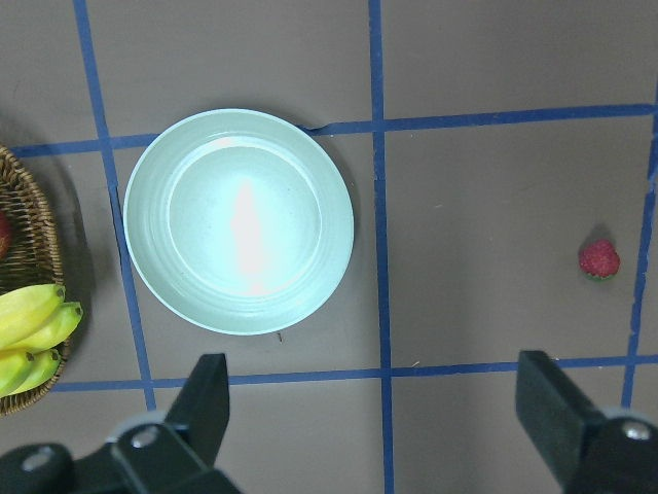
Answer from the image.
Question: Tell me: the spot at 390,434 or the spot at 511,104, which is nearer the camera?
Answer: the spot at 511,104

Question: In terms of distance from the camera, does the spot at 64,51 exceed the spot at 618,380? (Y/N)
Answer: N

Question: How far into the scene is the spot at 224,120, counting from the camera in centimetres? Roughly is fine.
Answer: 39 cm

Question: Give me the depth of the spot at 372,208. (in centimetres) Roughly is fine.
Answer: 43 cm

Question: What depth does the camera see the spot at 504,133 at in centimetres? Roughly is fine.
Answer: 41 cm

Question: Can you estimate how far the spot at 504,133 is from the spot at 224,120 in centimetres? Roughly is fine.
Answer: 24 cm

